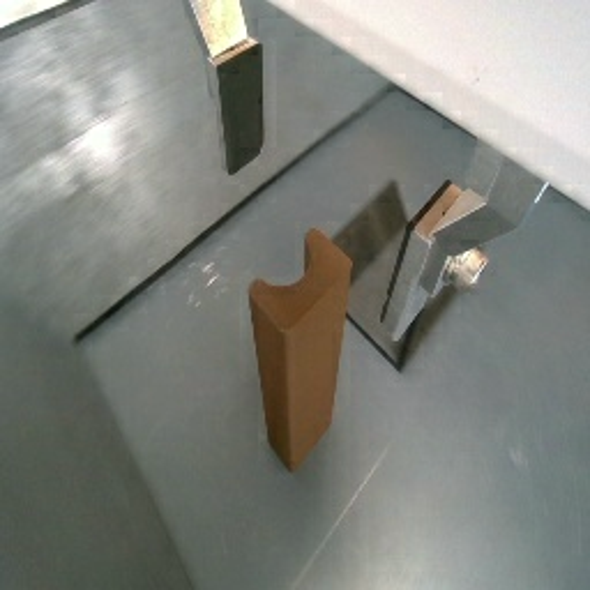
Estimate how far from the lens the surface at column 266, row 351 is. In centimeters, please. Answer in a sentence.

Relative to the camera, the surface at column 266, row 351 sits at a depth of 19.7 cm.

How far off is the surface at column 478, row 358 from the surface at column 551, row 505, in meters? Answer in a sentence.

The direct distance between the surface at column 551, row 505 and the surface at column 478, row 358 works out to 0.099 m.

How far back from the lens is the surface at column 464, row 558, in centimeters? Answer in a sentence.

The surface at column 464, row 558 is at a depth of 25.4 cm.

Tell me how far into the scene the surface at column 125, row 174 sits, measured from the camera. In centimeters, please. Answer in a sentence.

Measured from the camera, the surface at column 125, row 174 is 35.8 cm away.

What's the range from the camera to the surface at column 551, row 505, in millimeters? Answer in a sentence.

Along the camera's viewing axis, the surface at column 551, row 505 is 269 mm out.

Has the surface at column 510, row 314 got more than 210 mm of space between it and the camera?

Yes.

